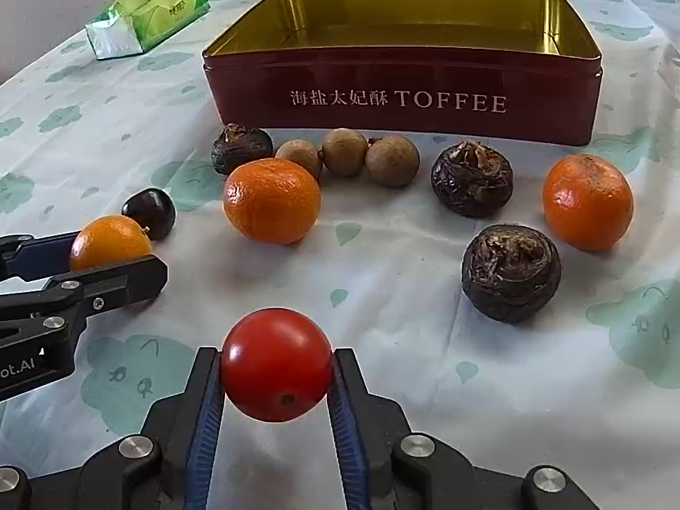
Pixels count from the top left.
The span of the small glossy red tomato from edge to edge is three centimetres.
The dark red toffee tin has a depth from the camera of nineteen centimetres.
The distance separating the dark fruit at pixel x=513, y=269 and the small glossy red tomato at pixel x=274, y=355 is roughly nine centimetres.
